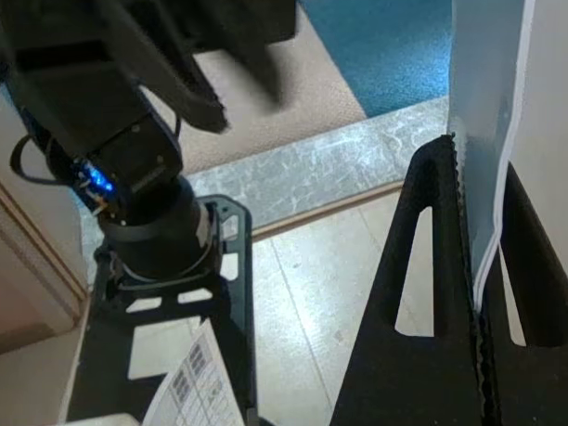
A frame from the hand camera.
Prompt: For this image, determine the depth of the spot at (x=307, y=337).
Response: 115.3 centimetres

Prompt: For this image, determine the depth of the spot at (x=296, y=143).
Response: 148.5 centimetres

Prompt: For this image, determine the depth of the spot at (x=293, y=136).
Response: 152.4 centimetres

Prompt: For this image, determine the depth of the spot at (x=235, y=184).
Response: 145.1 centimetres

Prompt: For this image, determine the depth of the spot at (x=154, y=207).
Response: 53.8 centimetres

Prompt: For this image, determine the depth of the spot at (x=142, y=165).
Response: 48.9 centimetres

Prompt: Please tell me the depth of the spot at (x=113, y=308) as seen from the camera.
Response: 60.5 centimetres

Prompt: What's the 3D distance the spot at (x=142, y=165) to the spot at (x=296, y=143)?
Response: 101.6 centimetres

